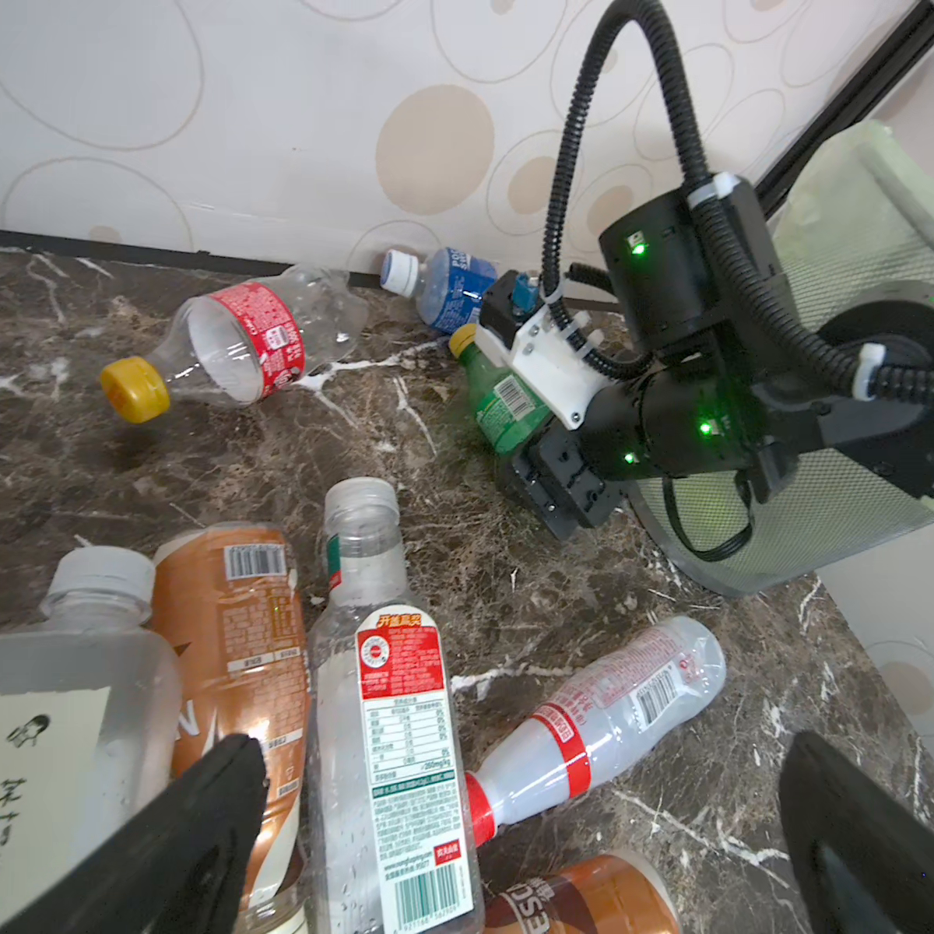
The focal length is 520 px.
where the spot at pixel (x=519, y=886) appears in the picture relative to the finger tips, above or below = below
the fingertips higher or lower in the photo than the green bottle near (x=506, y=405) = lower
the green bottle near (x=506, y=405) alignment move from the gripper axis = left 5 millimeters, down 42 millimeters
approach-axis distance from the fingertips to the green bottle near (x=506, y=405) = 289 millimeters
